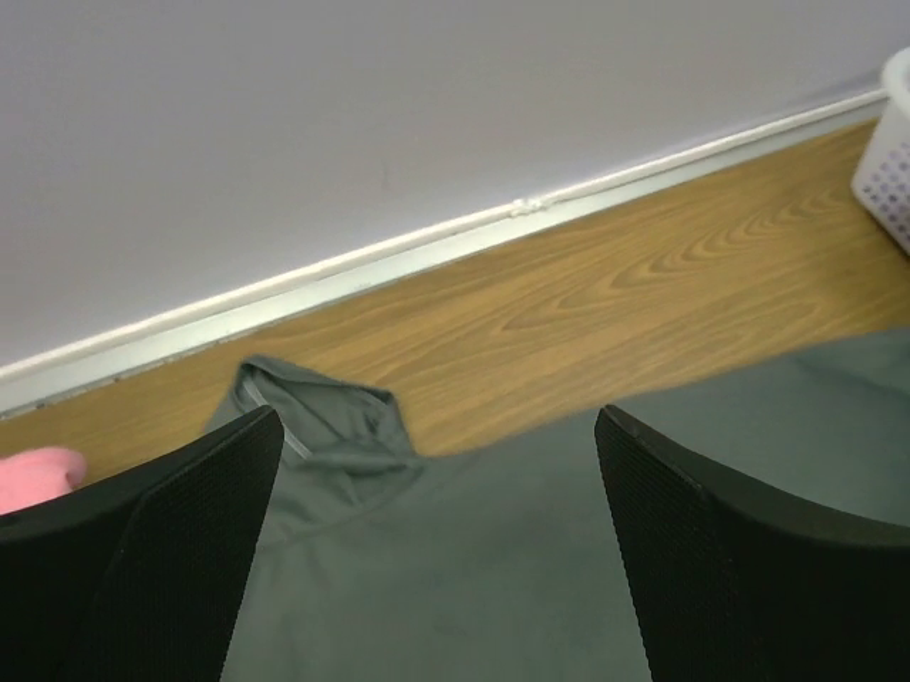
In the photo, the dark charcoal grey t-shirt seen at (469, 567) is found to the right of the gripper.
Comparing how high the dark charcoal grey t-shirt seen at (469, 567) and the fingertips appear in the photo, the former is lower.
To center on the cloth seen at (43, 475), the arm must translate left.
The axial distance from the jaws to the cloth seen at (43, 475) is 4.5 centimetres.
